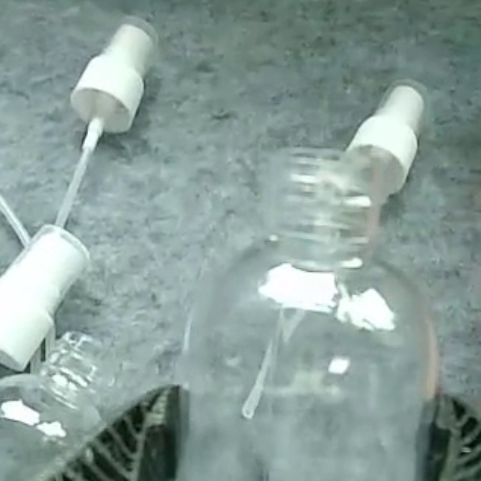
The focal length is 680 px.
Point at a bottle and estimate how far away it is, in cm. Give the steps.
Position in the image: (309, 357)
Edge pixels: (187, 390), (432, 397)
Apparent size = sqrt((432 - 187)^2 + (397 - 390)^2) = 245 px
True size ≈ 4.1 cm
Depth = focal length * true size / apparent size = 680 * 4.1 / 245 = 11.4 cm
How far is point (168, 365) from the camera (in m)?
0.208
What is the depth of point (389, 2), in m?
0.301
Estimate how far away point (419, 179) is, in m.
0.248
